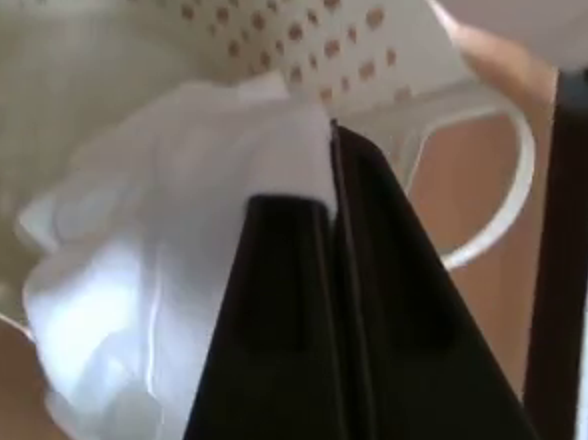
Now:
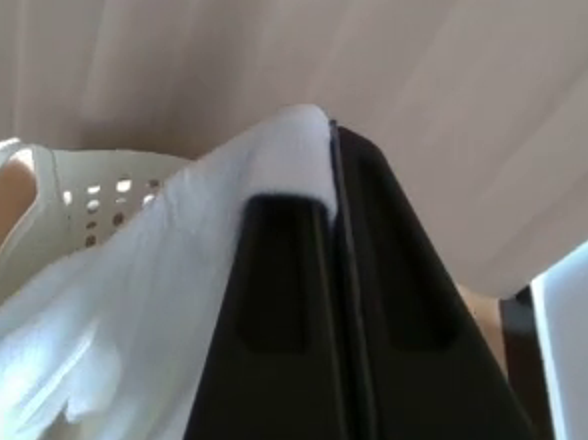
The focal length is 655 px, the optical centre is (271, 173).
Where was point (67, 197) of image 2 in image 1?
out of view
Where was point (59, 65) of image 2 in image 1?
out of view
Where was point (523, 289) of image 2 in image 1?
out of view
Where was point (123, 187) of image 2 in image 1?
out of view
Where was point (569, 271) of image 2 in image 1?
out of view
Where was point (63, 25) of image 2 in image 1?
out of view
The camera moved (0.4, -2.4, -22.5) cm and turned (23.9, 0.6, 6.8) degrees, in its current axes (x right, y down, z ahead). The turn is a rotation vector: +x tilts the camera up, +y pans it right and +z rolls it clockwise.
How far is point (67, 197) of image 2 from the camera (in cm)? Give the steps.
In image 1: out of view, so can't triangulate
Depth ~ 72.1 cm
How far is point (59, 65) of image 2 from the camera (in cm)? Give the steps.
In image 1: out of view, so can't triangulate
Depth ~ 84.2 cm
